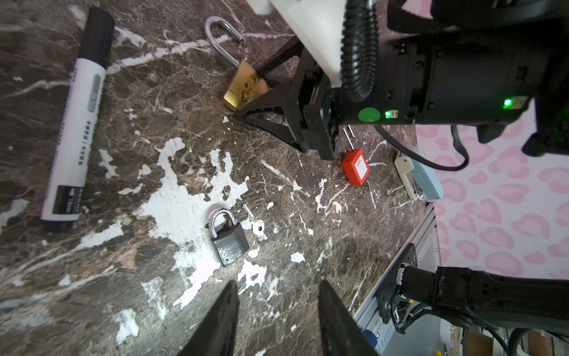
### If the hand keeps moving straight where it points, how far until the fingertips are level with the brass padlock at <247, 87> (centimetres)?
16.2 centimetres.

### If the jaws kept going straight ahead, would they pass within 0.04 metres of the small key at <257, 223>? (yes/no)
No.

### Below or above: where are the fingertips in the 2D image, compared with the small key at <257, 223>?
Below.

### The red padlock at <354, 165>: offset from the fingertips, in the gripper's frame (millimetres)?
Right: 130 millimetres, down: 39 millimetres, forward: 233 millimetres.

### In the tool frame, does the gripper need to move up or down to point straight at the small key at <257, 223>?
Down.

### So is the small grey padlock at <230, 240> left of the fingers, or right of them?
Left.

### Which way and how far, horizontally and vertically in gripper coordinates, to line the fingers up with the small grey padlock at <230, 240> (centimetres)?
Left: 4.4 centimetres, down: 5.1 centimetres.

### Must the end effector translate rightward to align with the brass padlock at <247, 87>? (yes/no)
No.

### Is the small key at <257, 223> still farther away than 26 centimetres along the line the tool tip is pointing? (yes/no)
No.

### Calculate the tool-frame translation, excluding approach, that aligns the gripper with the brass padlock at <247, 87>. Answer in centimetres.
Left: 2.7 centimetres, up: 7.4 centimetres.

